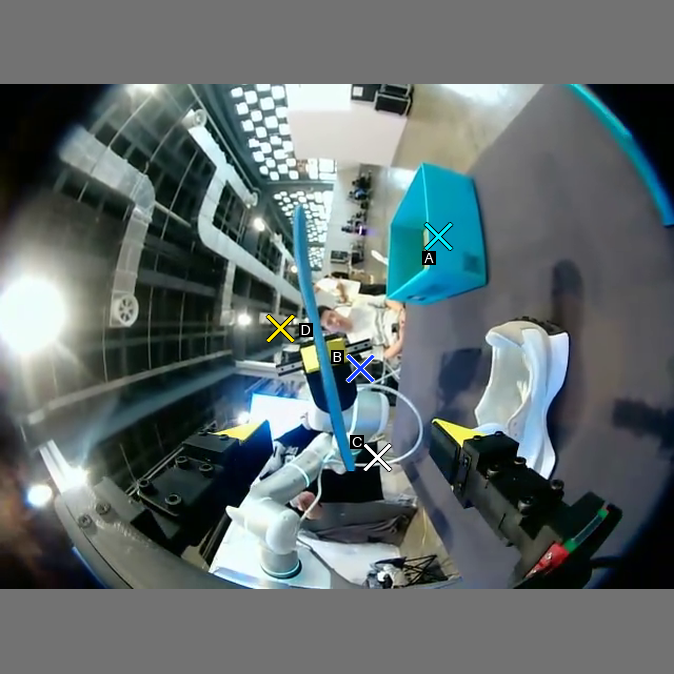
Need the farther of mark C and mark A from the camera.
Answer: Mark C
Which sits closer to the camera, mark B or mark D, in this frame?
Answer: Mark B
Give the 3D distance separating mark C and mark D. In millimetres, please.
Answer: 7585 mm
